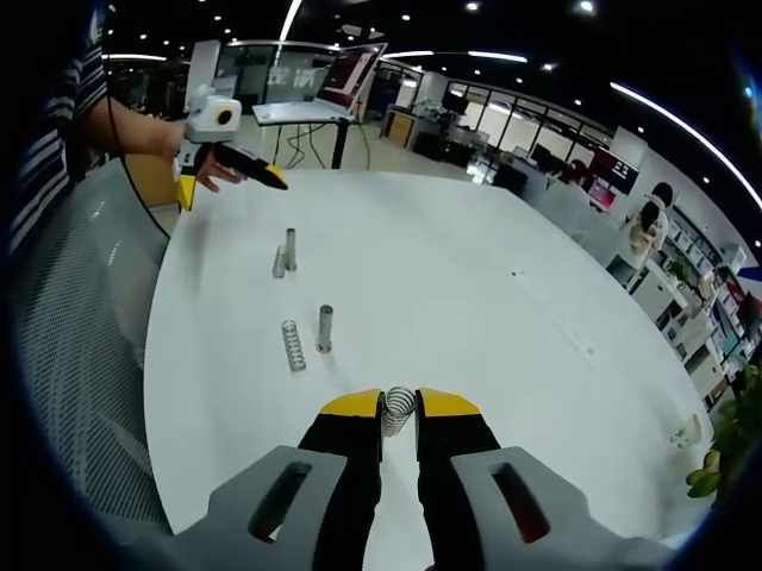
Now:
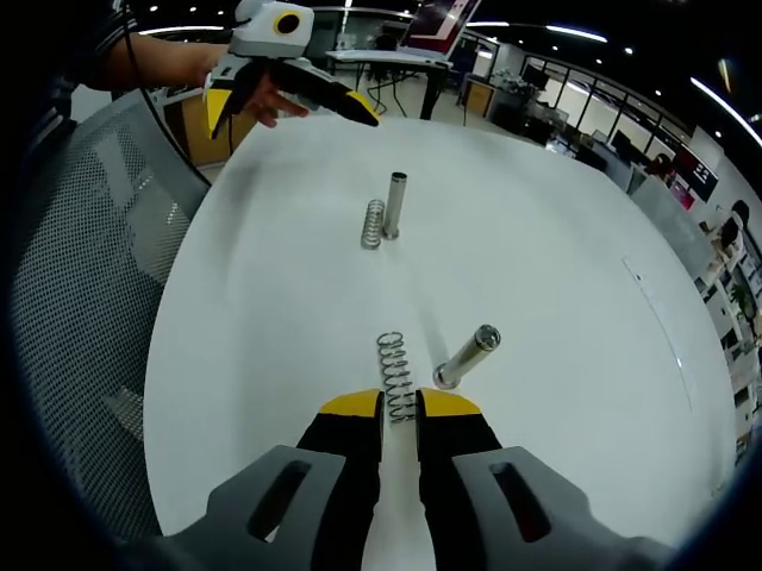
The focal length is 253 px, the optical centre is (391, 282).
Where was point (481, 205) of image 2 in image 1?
[362, 240]
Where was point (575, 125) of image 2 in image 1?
[496, 144]
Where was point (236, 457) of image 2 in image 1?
[209, 400]
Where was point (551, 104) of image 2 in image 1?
[472, 126]
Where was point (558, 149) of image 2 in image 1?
[480, 169]
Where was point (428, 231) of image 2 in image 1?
[318, 264]
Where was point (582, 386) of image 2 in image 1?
[434, 351]
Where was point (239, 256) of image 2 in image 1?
[201, 289]
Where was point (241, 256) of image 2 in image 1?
[202, 288]
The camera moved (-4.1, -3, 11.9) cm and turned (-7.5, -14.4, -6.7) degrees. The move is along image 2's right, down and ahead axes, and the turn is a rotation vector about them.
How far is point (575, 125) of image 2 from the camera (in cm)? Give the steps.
Match in image 1: (496, 144)
Lens distortion: too large to triangulate
Depth ≈ 357.8 cm
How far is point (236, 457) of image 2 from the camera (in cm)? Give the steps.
Match in image 1: (209, 400)
Lens distortion: too large to triangulate
Depth ≈ 9.2 cm
